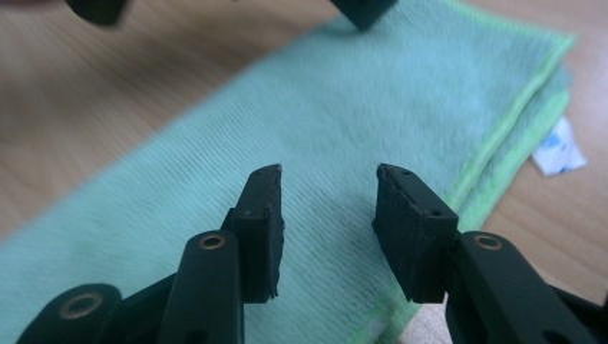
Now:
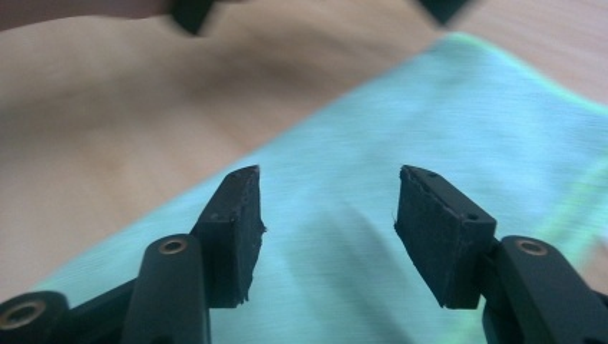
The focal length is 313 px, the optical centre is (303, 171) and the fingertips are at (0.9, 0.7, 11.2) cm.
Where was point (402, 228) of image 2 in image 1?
[378, 225]
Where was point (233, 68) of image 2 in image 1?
[168, 53]
